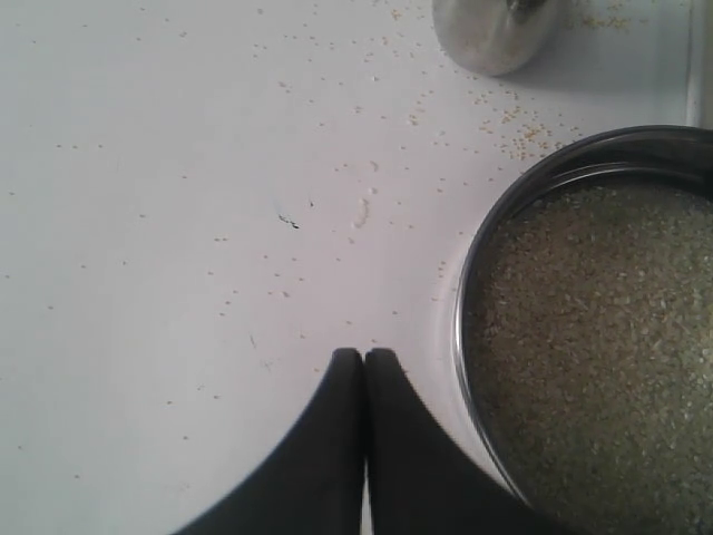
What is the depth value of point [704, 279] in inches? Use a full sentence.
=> The camera sees point [704, 279] at a depth of 11.5 inches.
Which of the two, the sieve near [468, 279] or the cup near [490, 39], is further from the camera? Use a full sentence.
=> Between the sieve near [468, 279] and the cup near [490, 39], the more distant from the lens is the cup.
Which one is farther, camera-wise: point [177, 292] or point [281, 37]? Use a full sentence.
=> Out of point [177, 292] and point [281, 37], the one further from the camera is point [281, 37].
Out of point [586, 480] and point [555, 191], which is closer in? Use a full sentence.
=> Checking point [586, 480] against point [555, 191], the one with less depth is point [586, 480].
